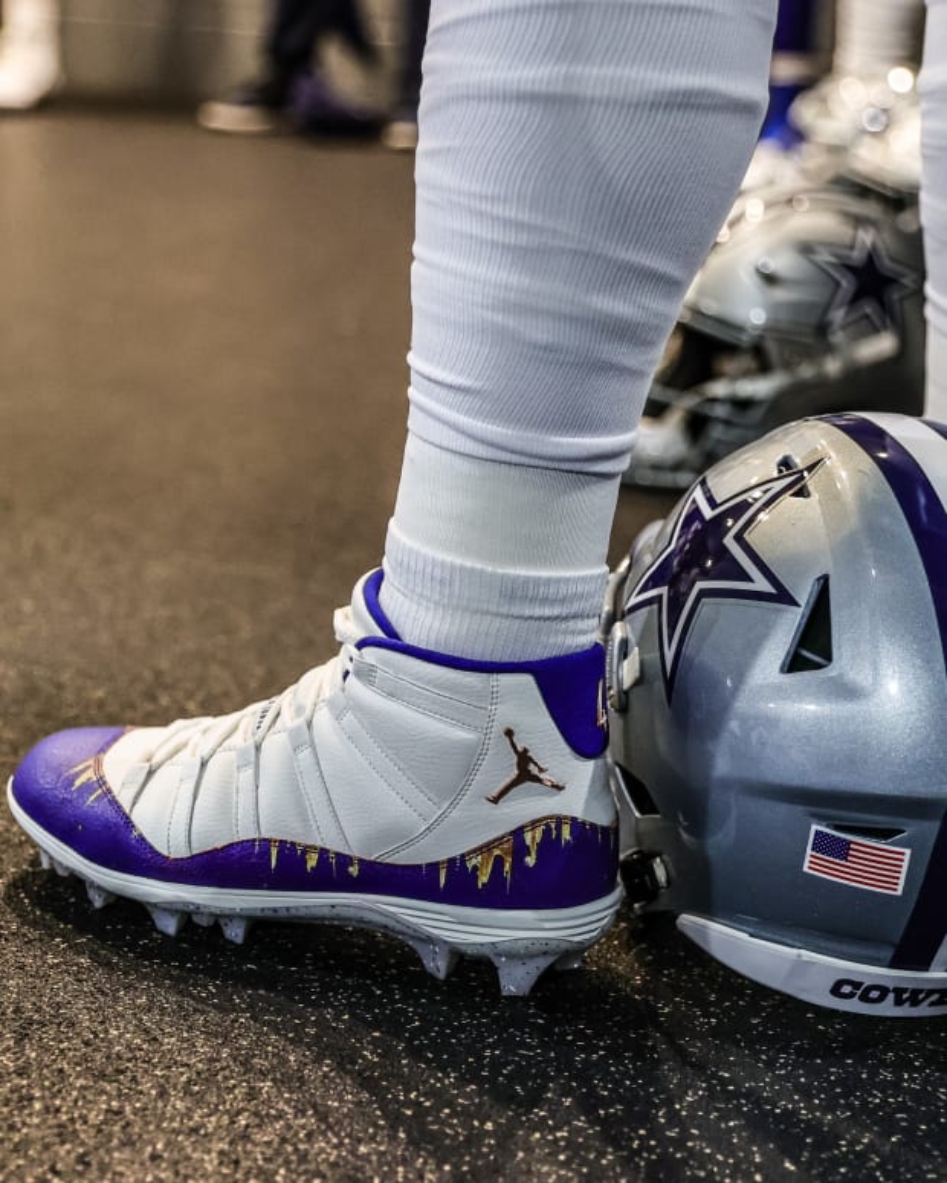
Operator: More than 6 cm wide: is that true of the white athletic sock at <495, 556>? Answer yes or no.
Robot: Yes
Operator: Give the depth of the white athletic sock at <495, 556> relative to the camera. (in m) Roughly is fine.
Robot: About 1.03 m
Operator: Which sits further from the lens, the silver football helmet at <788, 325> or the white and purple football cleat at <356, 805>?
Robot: The silver football helmet
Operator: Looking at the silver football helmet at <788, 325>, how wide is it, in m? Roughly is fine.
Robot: About 0.23 m
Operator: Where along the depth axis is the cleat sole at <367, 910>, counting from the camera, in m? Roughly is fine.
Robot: About 1.10 m
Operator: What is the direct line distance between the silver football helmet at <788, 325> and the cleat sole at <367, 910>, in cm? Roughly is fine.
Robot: About 103 cm
